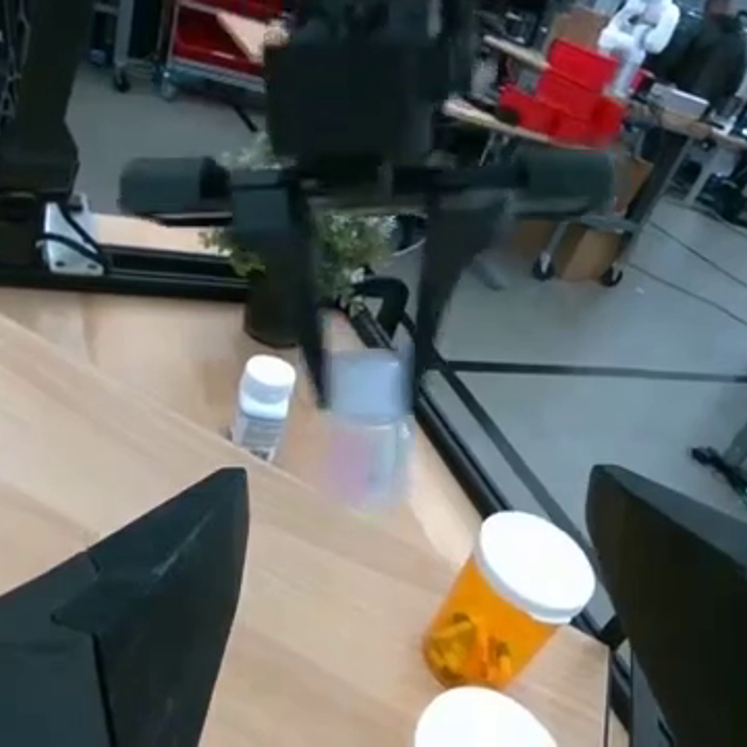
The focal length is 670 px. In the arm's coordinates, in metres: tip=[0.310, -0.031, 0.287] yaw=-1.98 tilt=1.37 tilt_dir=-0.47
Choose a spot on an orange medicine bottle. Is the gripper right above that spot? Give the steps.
Orange medicine bottle: pixel (526, 584)
Going straight down, the gripper lands: below the image
Offset right in the image ≈ 0.080 m
Offset up in the image ≈ 0.075 m
Image right, in the arm's axes = (cos(yaw), sin(yaw)) = (cos(-1.98), sin(-1.98)) = (-0.398, -0.917)
Image up, in the arm's axes = (-sin(yaw), cos(yaw)) = (0.917, -0.398)
Move = offset right · image right + offset up · image up = 0.080 · (-0.398, -0.917) + 0.075 · (0.917, -0.398) = (0.037, -0.103) m
New position = tip + move = (0.310, -0.031) + (0.037, -0.103) = (0.347, -0.134) m
Distance to move = √(0.037² + (-0.103)²) = 0.109 m
Lined up (within 0.02 m)? 0.109 ≥ 0.02, so no
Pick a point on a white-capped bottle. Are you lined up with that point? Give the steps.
White-capped bottle: pixel (268, 372)
Going straight down, the gripper lands: below the image
Offset right in the image ≈ -0.015 m
Offset up in the image ≈ 0.352 m
Image right, in the arm's axes = (cos(yaw), sin(yaw)) = (cos(-1.98), sin(-1.98)) = (-0.398, -0.917)
Image up, in the arm's axes = (-sin(yaw), cos(yaw)) = (0.917, -0.398)
Move = offset right · image right + offset up · image up = -0.015 · (-0.398, -0.917) + 0.352 · (0.917, -0.398) = (0.329, -0.126) m
New position = tip + move = (0.310, -0.031) + (0.329, -0.126) = (0.639, -0.157) m
Distance to move = √(0.329² + (-0.126)²) = 0.352 m
Lined up (within 0.02 m)? 0.352 ≥ 0.02, so no
